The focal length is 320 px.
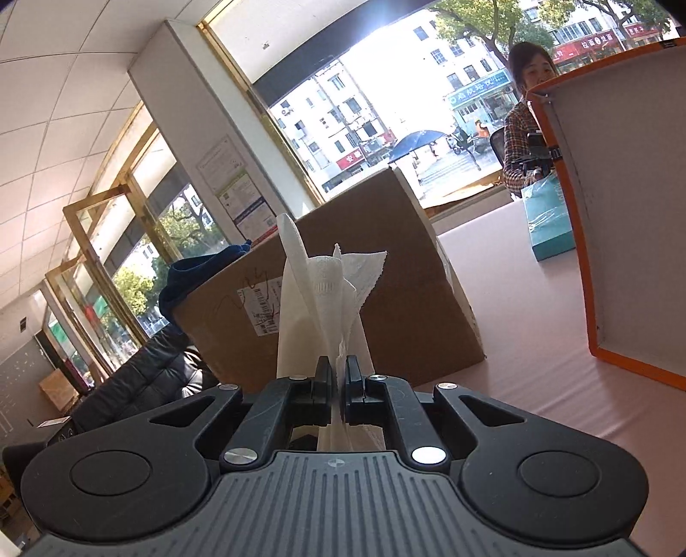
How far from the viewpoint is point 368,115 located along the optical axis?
3304 millimetres

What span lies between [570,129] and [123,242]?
385.5 cm

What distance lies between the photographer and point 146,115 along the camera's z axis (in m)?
1.98

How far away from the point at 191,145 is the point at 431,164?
263.9cm

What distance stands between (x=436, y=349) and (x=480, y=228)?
573 mm

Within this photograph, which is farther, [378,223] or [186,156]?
[186,156]

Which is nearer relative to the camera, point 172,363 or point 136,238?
point 172,363

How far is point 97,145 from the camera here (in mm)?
1974

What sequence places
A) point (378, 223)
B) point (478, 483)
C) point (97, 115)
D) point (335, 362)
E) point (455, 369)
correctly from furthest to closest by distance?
point (97, 115), point (455, 369), point (378, 223), point (335, 362), point (478, 483)

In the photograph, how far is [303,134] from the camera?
11.462ft

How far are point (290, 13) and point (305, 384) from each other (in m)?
3.53

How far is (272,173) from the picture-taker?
1.72 metres

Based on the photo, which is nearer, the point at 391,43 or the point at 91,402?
the point at 91,402

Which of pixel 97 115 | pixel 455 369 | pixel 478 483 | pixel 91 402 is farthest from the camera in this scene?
pixel 97 115

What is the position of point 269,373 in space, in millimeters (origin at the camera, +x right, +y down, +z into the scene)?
(-100, 131, 462)

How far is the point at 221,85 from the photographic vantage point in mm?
1602

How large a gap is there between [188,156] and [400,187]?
1.86 meters

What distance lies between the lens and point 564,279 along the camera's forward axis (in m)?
0.42

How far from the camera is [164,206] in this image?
8.955 ft

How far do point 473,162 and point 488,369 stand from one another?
349.7cm

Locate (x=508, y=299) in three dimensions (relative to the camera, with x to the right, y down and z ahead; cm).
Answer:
(28.6, 2.1, 47.9)

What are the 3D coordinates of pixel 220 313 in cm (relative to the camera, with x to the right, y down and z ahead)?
(-16.5, 3.9, 43.4)

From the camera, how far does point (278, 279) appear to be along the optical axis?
38.9 cm
